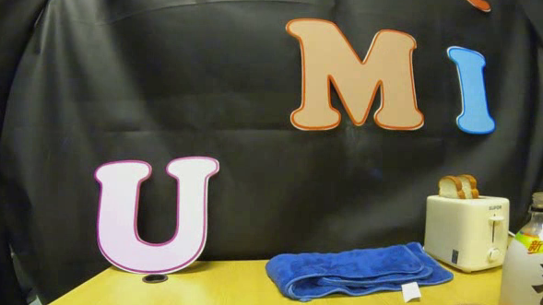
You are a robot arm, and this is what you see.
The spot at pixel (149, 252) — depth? It's about 0.599 m away.
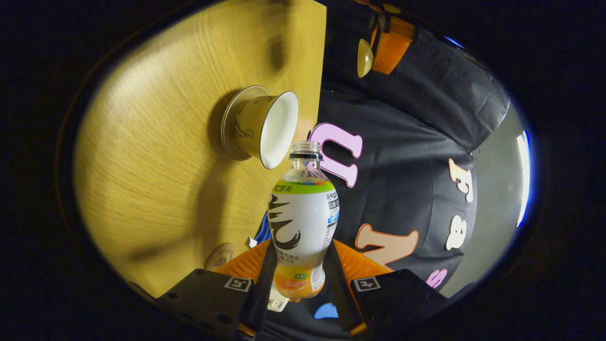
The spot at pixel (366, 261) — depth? It's about 0.089 m away.
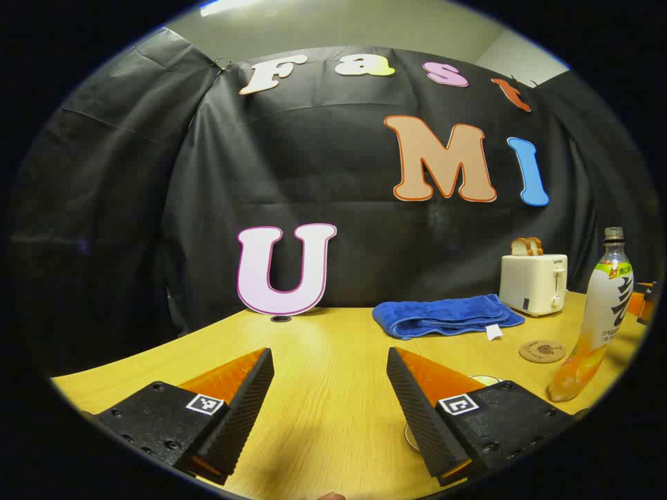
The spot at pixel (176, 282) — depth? It's about 0.615 m away.
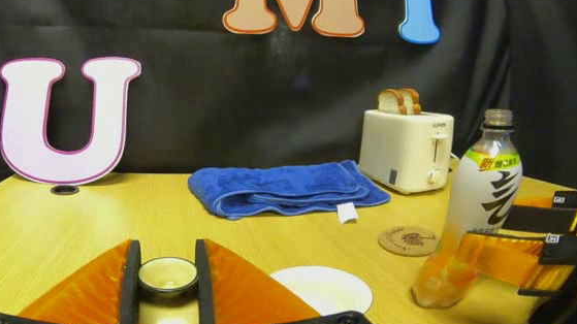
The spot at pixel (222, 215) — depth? It's about 0.518 m away.
